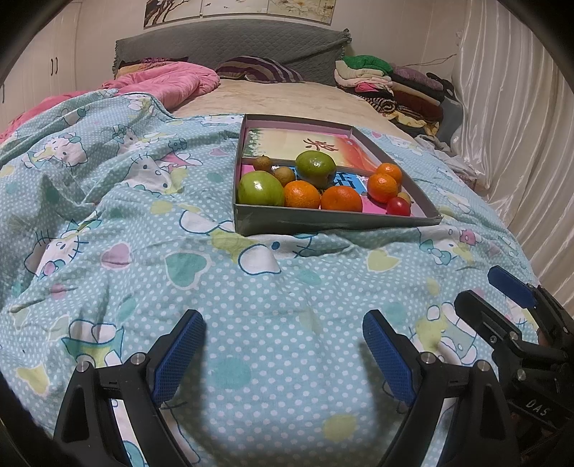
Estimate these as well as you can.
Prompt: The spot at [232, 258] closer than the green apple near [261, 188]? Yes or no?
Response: Yes

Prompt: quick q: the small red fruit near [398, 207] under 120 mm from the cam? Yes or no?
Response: No

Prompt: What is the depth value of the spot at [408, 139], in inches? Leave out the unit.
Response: 22.7

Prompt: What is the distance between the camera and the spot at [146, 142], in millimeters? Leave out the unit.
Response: 311

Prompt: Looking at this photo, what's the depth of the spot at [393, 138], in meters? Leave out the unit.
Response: 0.484

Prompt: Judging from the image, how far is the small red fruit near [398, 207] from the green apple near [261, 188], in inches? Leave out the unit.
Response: 6.0

